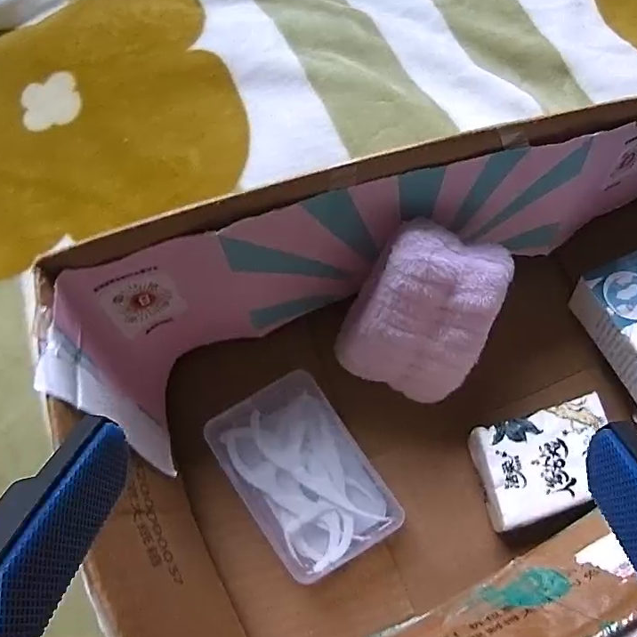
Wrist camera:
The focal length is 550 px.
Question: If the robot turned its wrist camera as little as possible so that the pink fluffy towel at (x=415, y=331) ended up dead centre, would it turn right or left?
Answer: right

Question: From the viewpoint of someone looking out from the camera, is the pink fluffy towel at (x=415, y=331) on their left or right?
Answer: right

